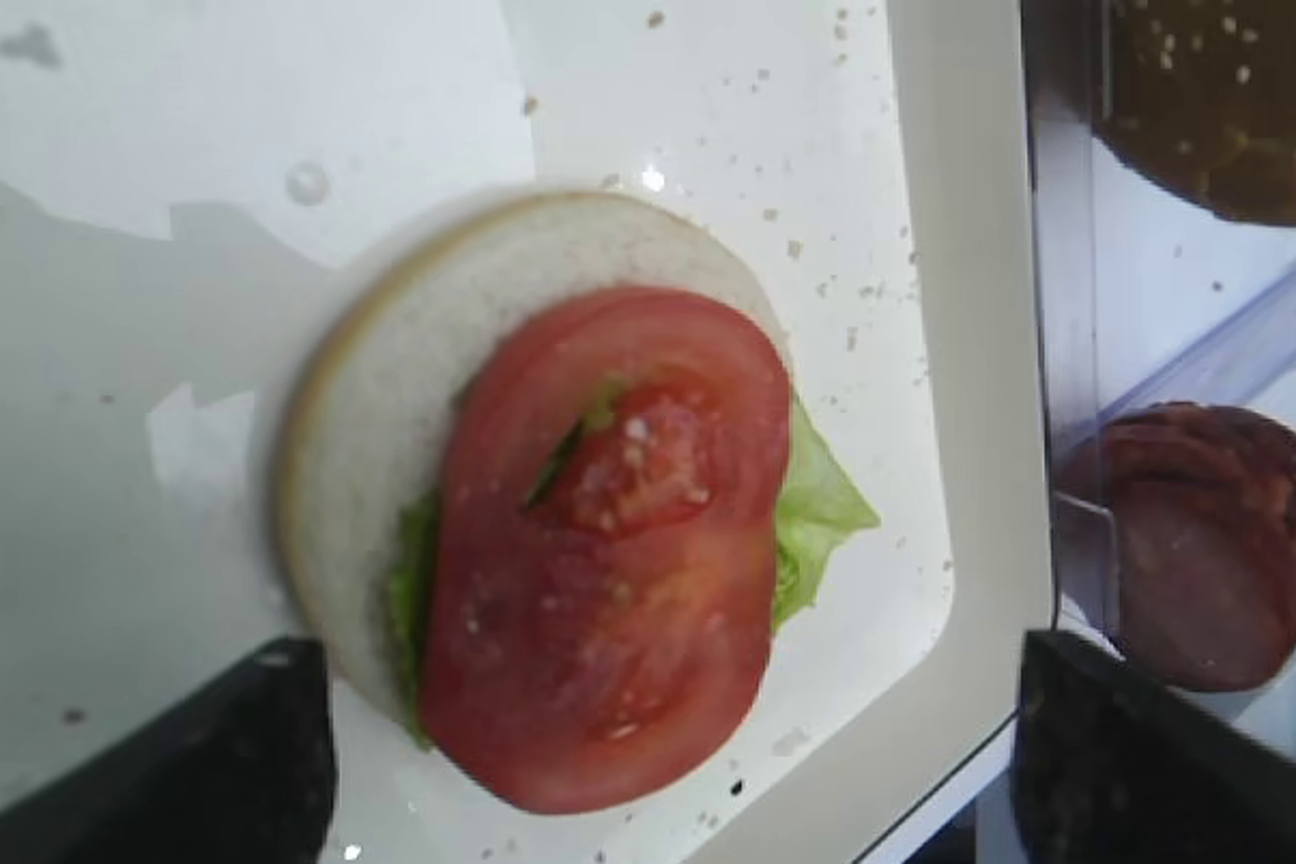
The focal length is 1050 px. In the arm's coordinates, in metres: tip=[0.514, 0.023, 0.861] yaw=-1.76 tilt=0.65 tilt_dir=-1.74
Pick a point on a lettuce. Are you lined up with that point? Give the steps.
Lettuce: at (822, 506)
Where the gripper would land, going straight down: (481, 567)
Error right in the image ≈ 0.064 m
Error up in the image ≈ -0.004 m
Image right, in the arm's axes = (cos(yaw), sin(yaw)) = (cos(-1.76), sin(-1.76)) = (-0.188, -0.982)
Image up, in the arm's axes = (-sin(yaw), cos(yaw)) = (0.982, -0.188)
Move = error right × image right + error up × image up = 0.064 × (-0.188, -0.982) + (-0.004) × (0.982, -0.188) = (-0.016, -0.062) m
Goal = tip + move = (0.514, 0.023) + (-0.016, -0.062) = (0.498, -0.039) m
Distance to move = √((-0.016)² + (-0.062)²) = 0.064 m
Lined up (within 0.02 m)? 0.064 ≥ 0.02, so no
